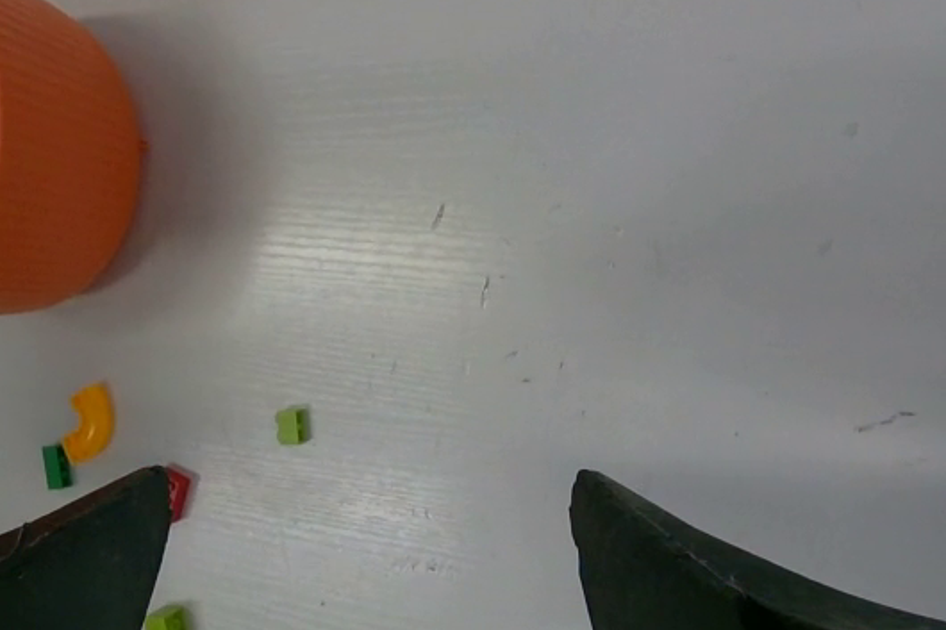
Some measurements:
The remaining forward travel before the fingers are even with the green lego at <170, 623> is 5.4 cm.
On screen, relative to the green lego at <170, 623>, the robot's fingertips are higher.
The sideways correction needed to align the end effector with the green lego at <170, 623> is 10.6 cm to the left.
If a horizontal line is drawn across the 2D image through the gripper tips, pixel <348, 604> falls below it.
